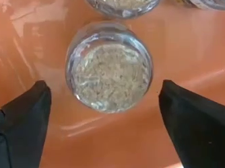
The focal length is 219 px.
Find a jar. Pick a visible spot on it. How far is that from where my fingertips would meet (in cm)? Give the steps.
Where the fingertips would meet: at (104, 92), depth ≈ 11.0 cm
Jar: at (109, 68), depth ≈ 8.9 cm
Forward = object depth - fingertip depth = 8.9 - 11.0 = -2.1 cm
Right of the fingertips ≈ 0.0 cm
Down from the fingertips ≈ -1.3 cm
Straight-line distance = √(forward² + right² + down²) = √((-2.1)² + 0.0² + (-1.3)²) = 2.5 cm
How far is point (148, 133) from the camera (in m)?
0.142
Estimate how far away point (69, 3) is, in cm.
14.1
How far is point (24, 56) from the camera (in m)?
0.151
